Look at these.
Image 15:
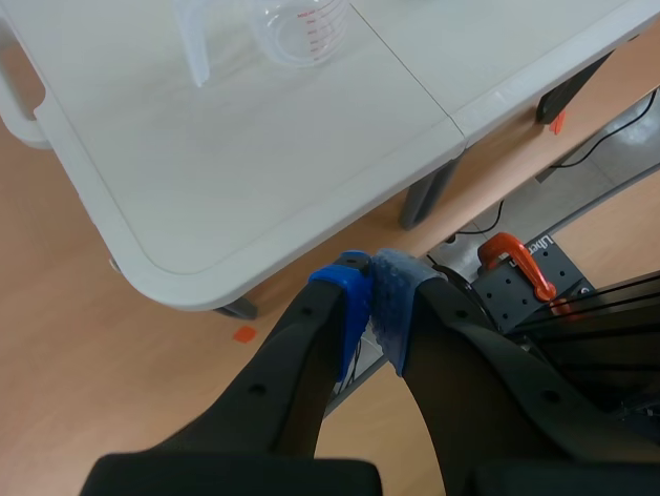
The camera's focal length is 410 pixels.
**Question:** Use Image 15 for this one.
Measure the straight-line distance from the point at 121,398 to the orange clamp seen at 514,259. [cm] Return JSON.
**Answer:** {"value_cm": 49.8}

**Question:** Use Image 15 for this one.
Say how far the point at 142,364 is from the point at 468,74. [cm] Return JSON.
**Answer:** {"value_cm": 46.9}

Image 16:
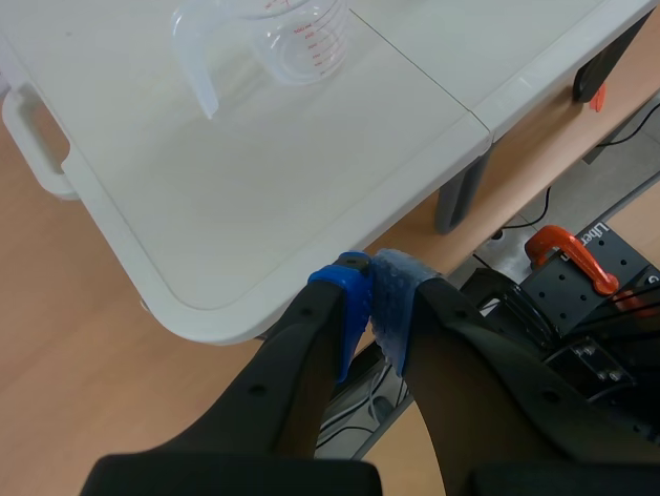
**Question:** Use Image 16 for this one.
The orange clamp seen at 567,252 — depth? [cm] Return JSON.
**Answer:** {"value_cm": 45.0}

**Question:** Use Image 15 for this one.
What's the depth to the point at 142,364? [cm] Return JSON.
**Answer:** {"value_cm": 49.4}

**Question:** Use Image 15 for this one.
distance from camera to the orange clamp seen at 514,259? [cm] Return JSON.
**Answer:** {"value_cm": 49.2}

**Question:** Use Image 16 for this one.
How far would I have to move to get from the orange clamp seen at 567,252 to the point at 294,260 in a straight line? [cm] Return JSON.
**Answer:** {"value_cm": 32.5}

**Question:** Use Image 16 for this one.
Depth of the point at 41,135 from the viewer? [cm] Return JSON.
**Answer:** {"value_cm": 38.7}

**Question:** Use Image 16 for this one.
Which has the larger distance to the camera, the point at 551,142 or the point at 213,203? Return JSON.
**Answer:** {"value": "point at 551,142"}

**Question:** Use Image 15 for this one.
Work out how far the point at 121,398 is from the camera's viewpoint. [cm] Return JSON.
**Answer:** {"value_cm": 48.4}

